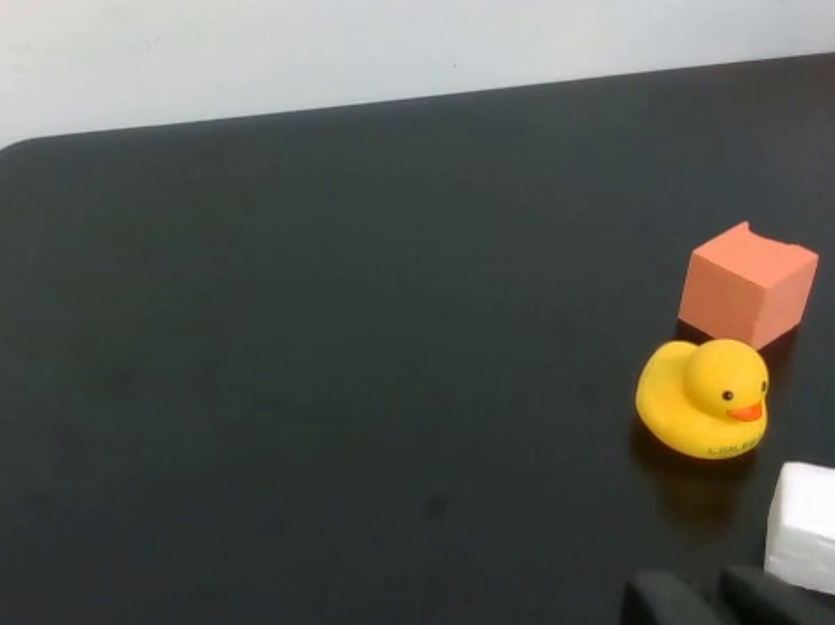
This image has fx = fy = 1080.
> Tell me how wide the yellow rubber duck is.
about 4.9 centimetres
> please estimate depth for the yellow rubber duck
about 41.7 centimetres
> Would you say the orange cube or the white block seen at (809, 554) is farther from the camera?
the orange cube
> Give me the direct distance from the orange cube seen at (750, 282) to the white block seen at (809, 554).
about 13.4 centimetres
